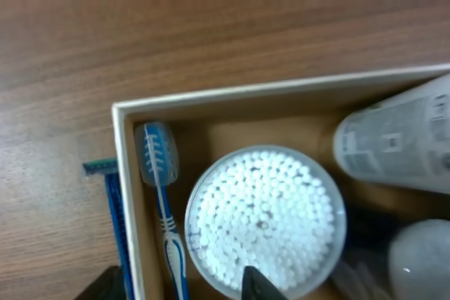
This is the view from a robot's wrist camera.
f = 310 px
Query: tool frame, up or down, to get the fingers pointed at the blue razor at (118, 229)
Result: down
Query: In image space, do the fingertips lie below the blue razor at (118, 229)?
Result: yes
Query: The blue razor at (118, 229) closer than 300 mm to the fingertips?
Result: yes
